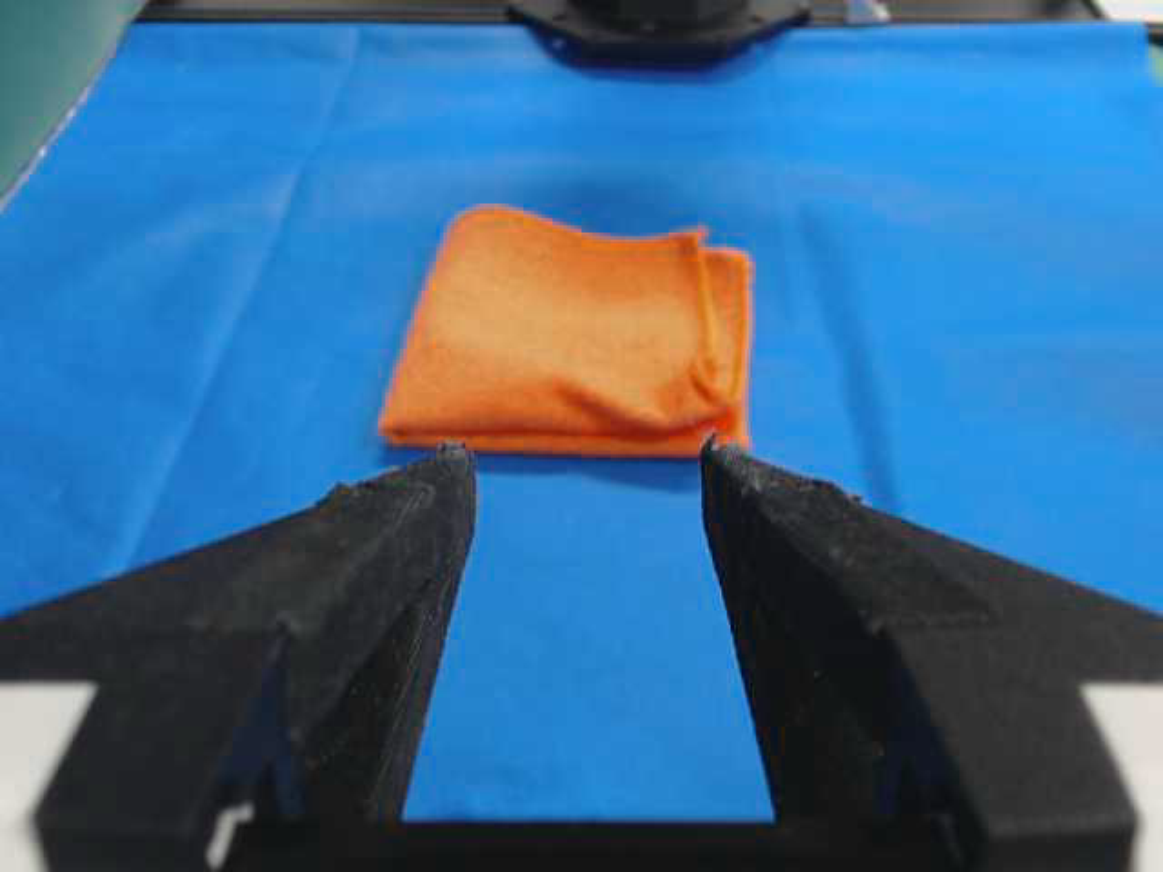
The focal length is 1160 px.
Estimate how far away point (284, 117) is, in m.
0.690
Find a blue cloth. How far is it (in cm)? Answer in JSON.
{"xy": [934, 191], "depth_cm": 61.6}
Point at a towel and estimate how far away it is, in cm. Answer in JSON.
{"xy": [564, 340], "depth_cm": 49.1}
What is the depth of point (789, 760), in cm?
12.2
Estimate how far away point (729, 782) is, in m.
0.355
